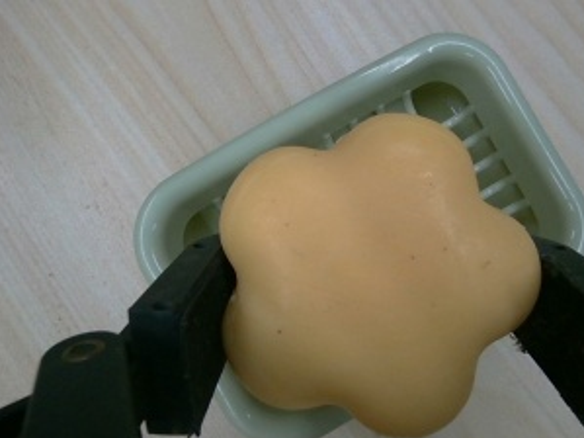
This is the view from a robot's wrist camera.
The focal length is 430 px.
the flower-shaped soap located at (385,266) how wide 5.6 cm
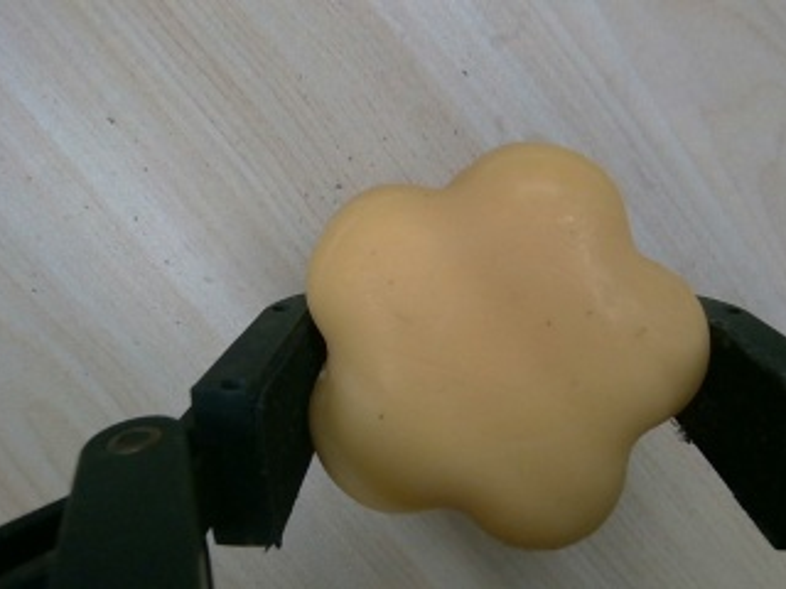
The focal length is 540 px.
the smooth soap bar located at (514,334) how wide 5.5 cm
